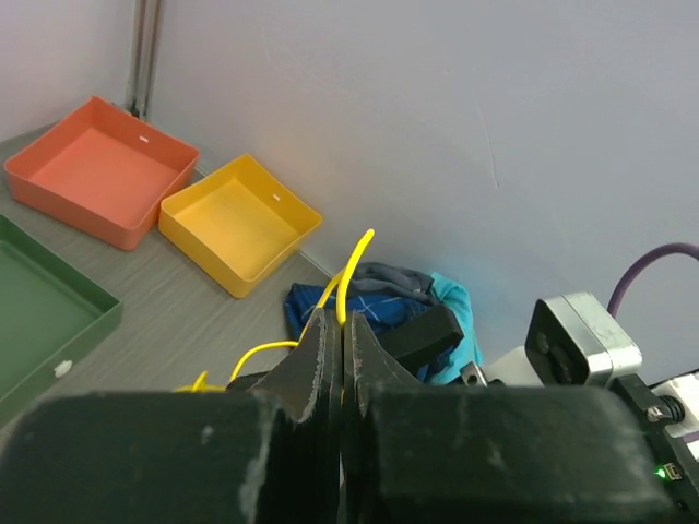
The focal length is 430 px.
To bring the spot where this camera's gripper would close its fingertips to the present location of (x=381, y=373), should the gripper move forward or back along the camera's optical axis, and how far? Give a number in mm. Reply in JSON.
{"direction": "back", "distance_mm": 63}

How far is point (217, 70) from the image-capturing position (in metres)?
0.696

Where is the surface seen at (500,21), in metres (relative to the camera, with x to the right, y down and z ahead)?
(0.172, -0.278, 0.485)

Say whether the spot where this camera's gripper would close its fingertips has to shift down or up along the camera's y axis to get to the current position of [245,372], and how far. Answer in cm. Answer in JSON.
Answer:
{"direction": "down", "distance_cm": 13.6}

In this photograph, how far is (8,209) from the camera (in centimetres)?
58.6

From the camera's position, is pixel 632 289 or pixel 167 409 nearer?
pixel 167 409

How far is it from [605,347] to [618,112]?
1.390 feet

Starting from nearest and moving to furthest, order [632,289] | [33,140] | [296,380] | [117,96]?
[296,380]
[632,289]
[33,140]
[117,96]

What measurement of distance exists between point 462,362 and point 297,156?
1.396 ft

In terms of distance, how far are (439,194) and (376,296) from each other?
0.594 feet

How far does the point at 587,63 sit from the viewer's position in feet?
1.546

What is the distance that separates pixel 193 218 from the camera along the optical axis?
70.9 centimetres

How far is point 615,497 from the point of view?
0.096 ft

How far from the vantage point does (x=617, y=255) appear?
22.68 inches

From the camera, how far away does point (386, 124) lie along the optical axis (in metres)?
0.620

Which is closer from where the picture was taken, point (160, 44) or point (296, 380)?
point (296, 380)

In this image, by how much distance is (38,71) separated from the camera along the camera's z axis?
605 mm

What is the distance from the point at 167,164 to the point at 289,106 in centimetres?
24.2

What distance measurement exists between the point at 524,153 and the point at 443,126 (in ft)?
0.369

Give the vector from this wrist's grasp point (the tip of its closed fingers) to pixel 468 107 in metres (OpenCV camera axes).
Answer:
(0.156, -0.222, 0.406)

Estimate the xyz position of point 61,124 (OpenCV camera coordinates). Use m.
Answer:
(-0.429, -0.207, 0.630)

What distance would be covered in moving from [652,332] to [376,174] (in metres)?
0.476

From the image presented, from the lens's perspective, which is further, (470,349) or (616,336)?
(470,349)

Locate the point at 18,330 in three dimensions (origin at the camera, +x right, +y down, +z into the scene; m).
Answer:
(-0.400, 0.079, 0.510)

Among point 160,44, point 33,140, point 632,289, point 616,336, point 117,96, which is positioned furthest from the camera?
point 117,96

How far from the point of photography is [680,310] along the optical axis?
0.590 meters

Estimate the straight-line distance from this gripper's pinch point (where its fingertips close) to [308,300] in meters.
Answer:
0.526
